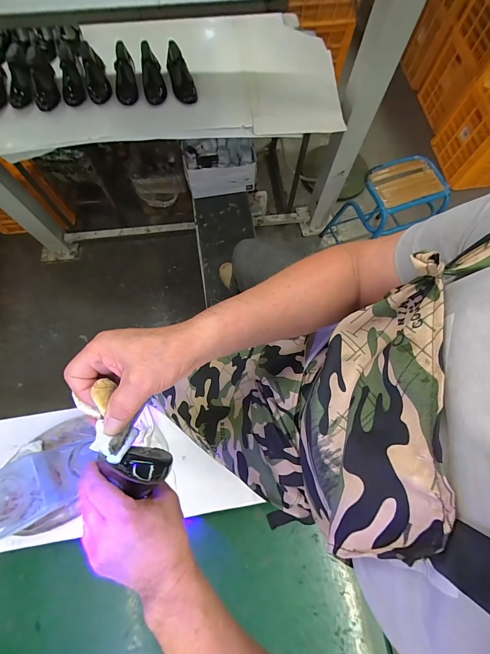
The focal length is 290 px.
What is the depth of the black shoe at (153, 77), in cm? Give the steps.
Opposite edges: (144, 40), (157, 105)
Physical size across the view ≈ 22.2 cm
Size in pixels = sqrt((157 - 144)^2 + (105 - 40)^2) = 66 px
Depth = focal length * physical size / size in pixels = 290 * 22.2 / 66 = 97.5 cm
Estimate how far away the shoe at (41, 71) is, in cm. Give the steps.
Opposite edges: (30, 33), (50, 110)
Physical size across the view ≈ 27.3 cm
Size in pixels = sqrt((50 - 30)^2 + (110 - 33)^2) = 80 px
Depth = focal length * physical size / size in pixels = 290 * 27.3 / 80 = 99.0 cm
